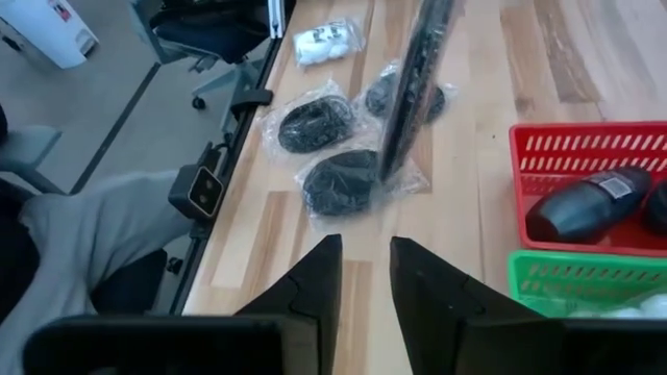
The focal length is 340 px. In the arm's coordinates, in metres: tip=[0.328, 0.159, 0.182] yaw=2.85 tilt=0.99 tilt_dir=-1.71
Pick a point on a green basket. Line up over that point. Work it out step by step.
Green basket: at (564, 282)
Going straight down, the gripper lands at: (403, 352)
Error right in the picture ≈ 0.121 m
Error up in the picture ≈ 0.038 m
Picture right, in the arm's axes = (cos(yaw), sin(yaw)) = (cos(2.85), sin(2.85)) = (-0.958, 0.287)
Picture up, in the arm's axes = (-sin(yaw), cos(yaw)) = (-0.287, -0.958)
Move = error right × picture right + error up × picture up = 0.121 × (-0.958, 0.287) + 0.038 × (-0.287, -0.958) = (-0.127, -0.002) m
New position = tip + move = (0.328, 0.159) + (-0.127, -0.002) = (0.201, 0.157) m
Distance to move = √((-0.127)² + (-0.002)²) = 0.127 m
Already lined up (within 0.02 m)? 0.127 ≥ 0.02, so no
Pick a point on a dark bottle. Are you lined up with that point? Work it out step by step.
Dark bottle: at (575, 214)
Going straight down, the gripper lands at: (403, 352)
Error right in the picture ≈ 0.140 m
Error up in the picture ≈ 0.084 m
Picture right, in the arm's axes = (cos(yaw), sin(yaw)) = (cos(2.85), sin(2.85)) = (-0.958, 0.287)
Picture up, in the arm's axes = (-sin(yaw), cos(yaw)) = (-0.287, -0.958)
Move = error right × picture right + error up × picture up = 0.140 × (-0.958, 0.287) + 0.084 × (-0.287, -0.958) = (-0.158, -0.040) m
New position = tip + move = (0.328, 0.159) + (-0.158, -0.040) = (0.170, 0.119) m
Distance to move = √((-0.158)² + (-0.040)²) = 0.163 m
Lined up (within 0.02 m)? 0.163 ≥ 0.02, so no
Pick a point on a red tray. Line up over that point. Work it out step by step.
Red tray: at (561, 151)
Going straight down, the gripper lands at: (403, 352)
Error right in the picture ≈ 0.156 m
Error up in the picture ≈ 0.151 m
Picture right, in the arm's axes = (cos(yaw), sin(yaw)) = (cos(2.85), sin(2.85)) = (-0.958, 0.287)
Picture up, in the arm's axes = (-sin(yaw), cos(yaw)) = (-0.287, -0.958)
Move = error right × picture right + error up × picture up = 0.156 × (-0.958, 0.287) + 0.151 × (-0.287, -0.958) = (-0.193, -0.100) m
New position = tip + move = (0.328, 0.159) + (-0.193, -0.100) = (0.135, 0.059) m
Distance to move = √((-0.193)² + (-0.100)²) = 0.217 m
Already lined up (within 0.02 m)? 0.217 ≥ 0.02, so no
